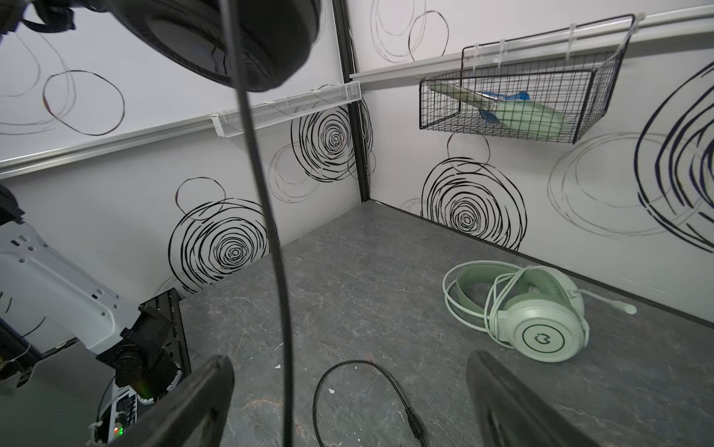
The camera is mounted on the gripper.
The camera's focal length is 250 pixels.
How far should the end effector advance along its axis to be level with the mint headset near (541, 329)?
20 cm
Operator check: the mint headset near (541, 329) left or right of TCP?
Right
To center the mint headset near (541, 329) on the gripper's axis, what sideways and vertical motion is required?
29 cm to the right, 21 cm down
